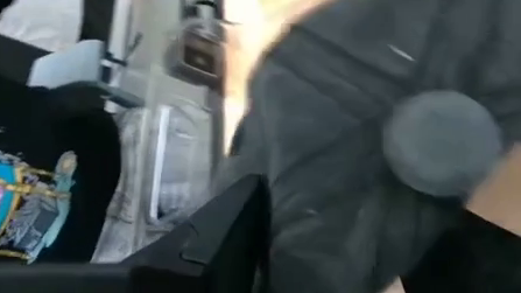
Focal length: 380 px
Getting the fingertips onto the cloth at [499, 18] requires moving 3.4 cm to the right, 4.9 cm up and 1.7 cm back.
